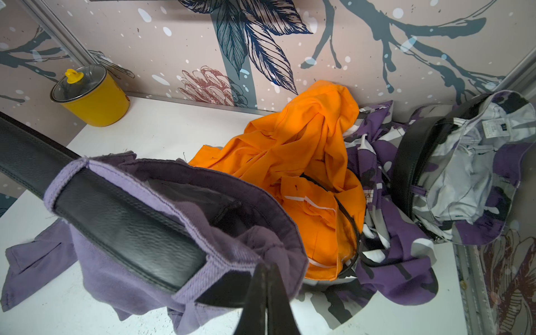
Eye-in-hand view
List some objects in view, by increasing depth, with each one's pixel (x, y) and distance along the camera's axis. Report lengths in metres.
orange pants: [297, 154], 0.431 m
yellow container: [89, 92], 0.564 m

